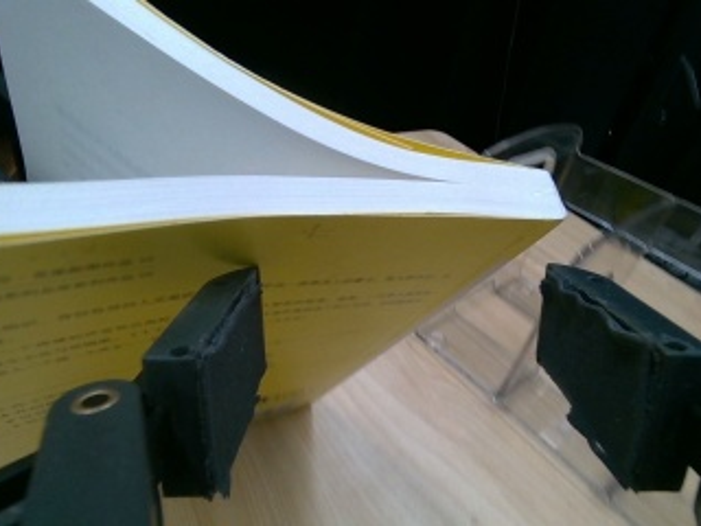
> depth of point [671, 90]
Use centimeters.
roughly 134.7 centimeters
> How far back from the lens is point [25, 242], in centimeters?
roughly 8.0 centimeters
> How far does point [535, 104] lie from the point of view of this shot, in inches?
roughly 61.7 inches
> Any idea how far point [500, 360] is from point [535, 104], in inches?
roughly 57.1 inches
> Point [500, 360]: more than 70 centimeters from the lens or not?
no
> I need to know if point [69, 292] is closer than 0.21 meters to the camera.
yes
